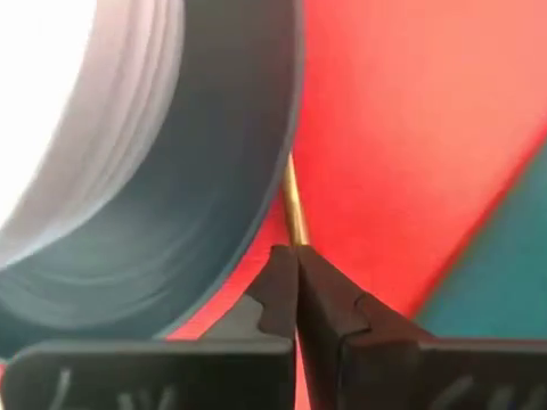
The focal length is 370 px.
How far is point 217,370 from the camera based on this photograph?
34 mm

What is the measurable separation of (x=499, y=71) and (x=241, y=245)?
0.098 meters

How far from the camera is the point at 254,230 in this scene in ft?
0.434

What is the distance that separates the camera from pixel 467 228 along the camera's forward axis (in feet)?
0.374

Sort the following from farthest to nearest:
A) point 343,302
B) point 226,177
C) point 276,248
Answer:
point 226,177, point 276,248, point 343,302

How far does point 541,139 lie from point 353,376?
93 mm

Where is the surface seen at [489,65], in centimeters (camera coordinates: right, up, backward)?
(6.3, 4.1, -11.0)

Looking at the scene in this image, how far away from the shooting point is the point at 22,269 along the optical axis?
156 millimetres

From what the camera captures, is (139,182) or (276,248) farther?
(139,182)

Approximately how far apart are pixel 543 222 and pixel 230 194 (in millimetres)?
97

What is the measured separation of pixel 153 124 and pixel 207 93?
0.024 meters

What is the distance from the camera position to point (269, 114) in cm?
12.8

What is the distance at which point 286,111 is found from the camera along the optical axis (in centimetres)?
12.7

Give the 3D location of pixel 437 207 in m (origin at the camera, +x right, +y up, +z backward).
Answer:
(0.051, -0.001, -0.116)

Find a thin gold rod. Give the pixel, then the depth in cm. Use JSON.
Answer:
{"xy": [294, 214], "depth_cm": 12.7}

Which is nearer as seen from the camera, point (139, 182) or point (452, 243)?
point (452, 243)

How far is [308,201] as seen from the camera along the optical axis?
0.419ft

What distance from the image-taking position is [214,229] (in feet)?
0.446
